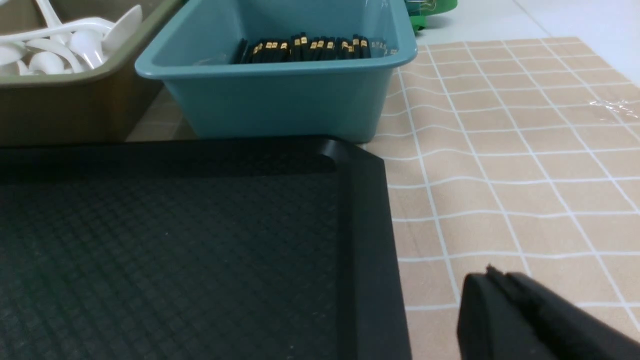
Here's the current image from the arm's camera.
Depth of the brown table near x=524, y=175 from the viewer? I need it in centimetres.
37.1 centimetres or so.
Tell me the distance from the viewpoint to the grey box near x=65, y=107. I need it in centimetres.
Somewhere near 38.0 centimetres.
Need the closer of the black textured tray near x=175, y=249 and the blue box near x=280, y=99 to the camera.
The black textured tray sits closer.
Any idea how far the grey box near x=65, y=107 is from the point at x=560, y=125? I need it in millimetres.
Roughly 438 millimetres.
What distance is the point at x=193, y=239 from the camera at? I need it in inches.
Roughly 12.9 inches.
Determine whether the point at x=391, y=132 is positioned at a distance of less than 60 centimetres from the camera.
yes
